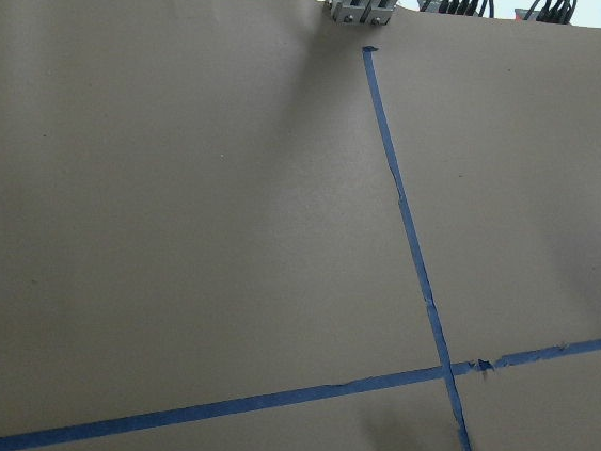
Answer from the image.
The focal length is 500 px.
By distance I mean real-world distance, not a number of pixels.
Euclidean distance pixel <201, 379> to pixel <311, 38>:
356mm
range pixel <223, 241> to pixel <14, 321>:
163mm
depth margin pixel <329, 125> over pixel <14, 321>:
138mm
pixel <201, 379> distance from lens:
371mm
